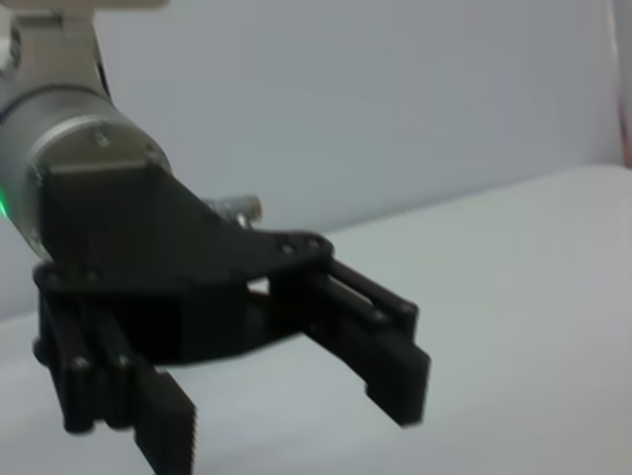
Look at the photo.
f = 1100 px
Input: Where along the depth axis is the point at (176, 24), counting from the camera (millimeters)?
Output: Roughly 808 millimeters.
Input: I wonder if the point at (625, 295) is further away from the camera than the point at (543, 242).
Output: Nope.
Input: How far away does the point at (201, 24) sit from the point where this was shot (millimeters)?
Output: Roughly 812 millimeters.
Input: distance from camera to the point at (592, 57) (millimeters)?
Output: Roughly 895 millimeters.
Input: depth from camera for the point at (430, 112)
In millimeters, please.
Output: Roughly 875 millimeters.
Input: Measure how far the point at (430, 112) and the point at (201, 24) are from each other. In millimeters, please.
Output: Roughly 194 millimeters.
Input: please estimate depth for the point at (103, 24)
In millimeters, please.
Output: Roughly 795 millimeters.
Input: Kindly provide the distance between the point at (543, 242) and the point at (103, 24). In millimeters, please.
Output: Roughly 348 millimeters.
